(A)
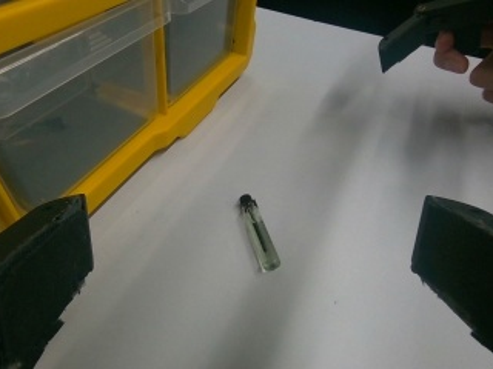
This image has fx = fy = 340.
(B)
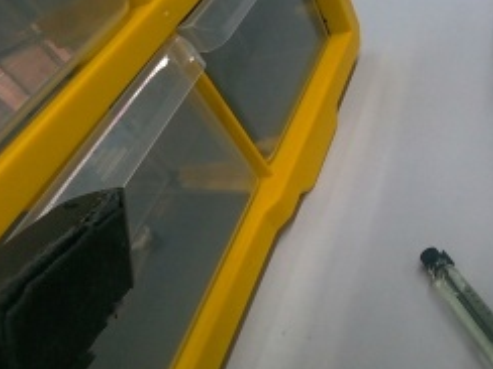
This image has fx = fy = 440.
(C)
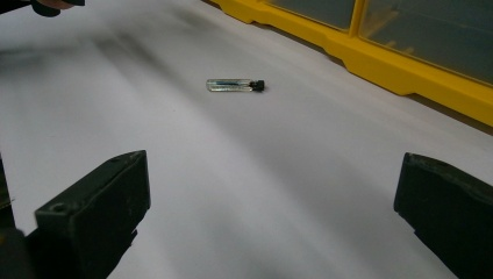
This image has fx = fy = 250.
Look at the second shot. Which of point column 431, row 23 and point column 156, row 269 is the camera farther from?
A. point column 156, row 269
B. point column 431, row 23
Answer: B
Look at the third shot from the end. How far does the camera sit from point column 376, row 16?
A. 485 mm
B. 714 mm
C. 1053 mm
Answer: A
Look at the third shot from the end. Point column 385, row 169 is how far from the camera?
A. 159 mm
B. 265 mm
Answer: B
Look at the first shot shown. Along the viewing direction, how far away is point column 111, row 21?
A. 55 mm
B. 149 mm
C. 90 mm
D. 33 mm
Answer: B
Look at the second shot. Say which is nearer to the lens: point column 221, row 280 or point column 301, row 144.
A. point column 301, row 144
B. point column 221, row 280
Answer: B
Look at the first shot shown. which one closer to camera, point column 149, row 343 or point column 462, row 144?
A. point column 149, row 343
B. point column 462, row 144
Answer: A
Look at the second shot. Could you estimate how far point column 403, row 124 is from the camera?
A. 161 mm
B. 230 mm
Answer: B
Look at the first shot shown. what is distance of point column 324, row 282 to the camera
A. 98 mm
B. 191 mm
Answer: B
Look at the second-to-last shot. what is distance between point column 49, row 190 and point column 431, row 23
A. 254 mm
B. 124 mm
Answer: A
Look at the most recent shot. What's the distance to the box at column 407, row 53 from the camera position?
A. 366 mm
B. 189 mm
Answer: B
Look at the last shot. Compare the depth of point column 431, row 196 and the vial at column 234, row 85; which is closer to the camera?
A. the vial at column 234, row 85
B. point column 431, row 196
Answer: B
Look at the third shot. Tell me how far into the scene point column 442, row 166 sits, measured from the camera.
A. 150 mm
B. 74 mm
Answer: B
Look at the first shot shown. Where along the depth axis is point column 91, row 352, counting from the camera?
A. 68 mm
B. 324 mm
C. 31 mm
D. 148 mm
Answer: D
